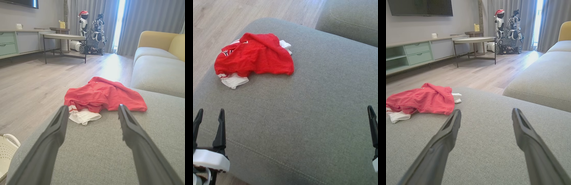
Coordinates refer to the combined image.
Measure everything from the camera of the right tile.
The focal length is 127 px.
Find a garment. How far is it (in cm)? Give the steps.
Location: (422, 99)
Endpoints: (387, 98), (453, 99)
Span in the image = √((453 - 387)² + (99 - 98)²) = 66 px
Actual span ≈ 22.4 cm
Distance = focal length × actual span / span in the image = 127 × 22.4 / 66 = 43.1 cm
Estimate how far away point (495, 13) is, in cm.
341.0
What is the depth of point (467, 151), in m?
0.28
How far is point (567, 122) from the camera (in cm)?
34.4
